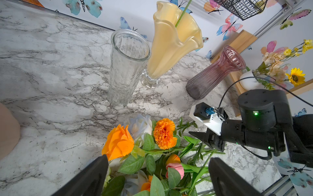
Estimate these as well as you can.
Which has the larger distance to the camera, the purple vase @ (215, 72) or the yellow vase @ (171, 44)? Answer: The purple vase.
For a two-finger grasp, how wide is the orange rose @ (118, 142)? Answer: 5.6 cm.
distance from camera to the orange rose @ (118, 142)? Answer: 20.1 cm.
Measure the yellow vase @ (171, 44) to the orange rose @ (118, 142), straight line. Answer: 22.2 cm.
